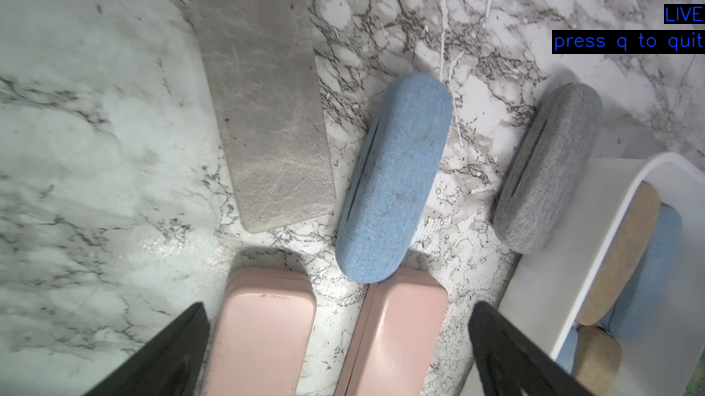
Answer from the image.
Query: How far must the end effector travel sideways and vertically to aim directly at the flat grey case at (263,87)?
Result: 4.2 cm to the left / 5.4 cm up.
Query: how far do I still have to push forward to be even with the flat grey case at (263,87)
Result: 10.1 cm.
